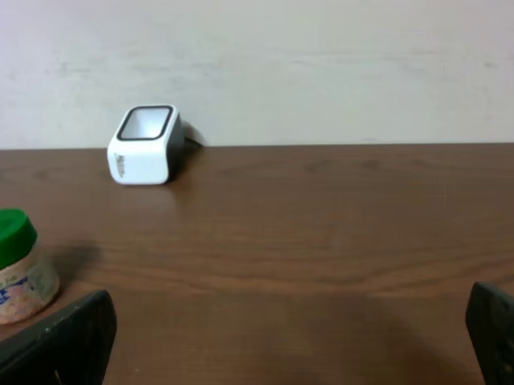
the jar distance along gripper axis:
15.0 cm.
